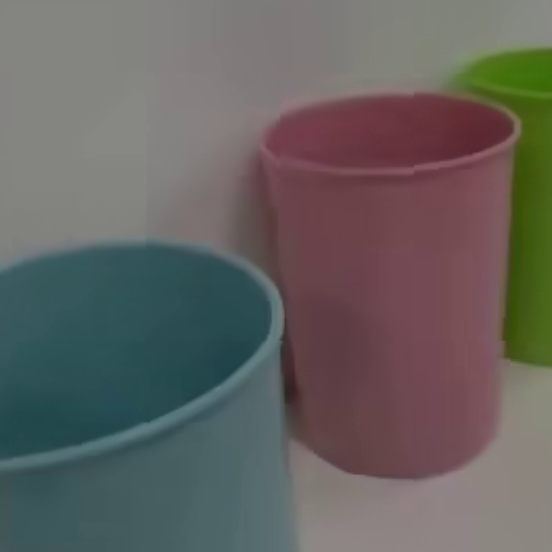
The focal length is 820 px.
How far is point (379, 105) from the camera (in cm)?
58.5
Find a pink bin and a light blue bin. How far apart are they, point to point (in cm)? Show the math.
Pink bin: pixel (392, 302), depth: about 49.7 cm
Light blue bin: pixel (111, 530), depth: about 26.6 cm
Difference across the image: about 12.8 cm
Depth difference = 49.7 - 26.6 = 23.1 cm
Total distance = sqrt(difference across the image^2 + depth difference^2) = sqrt(12.8^2 + 23.1^2) = 26.4 cm
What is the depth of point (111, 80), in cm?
46.4
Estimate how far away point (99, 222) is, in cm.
48.9
